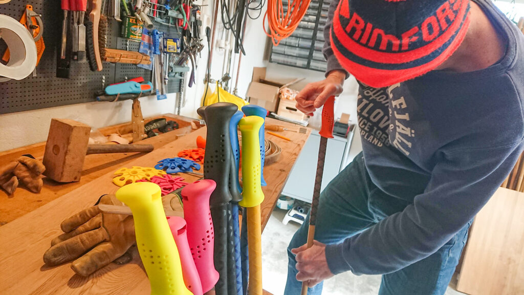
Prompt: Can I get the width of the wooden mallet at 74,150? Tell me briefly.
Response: Probably around 142 millimeters.

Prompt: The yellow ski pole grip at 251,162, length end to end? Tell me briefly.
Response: Around 147 millimeters long.

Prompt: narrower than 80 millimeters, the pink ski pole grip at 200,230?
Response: Yes.

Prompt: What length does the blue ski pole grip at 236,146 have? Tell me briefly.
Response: I'd put the blue ski pole grip at 236,146 at 148 millimeters.

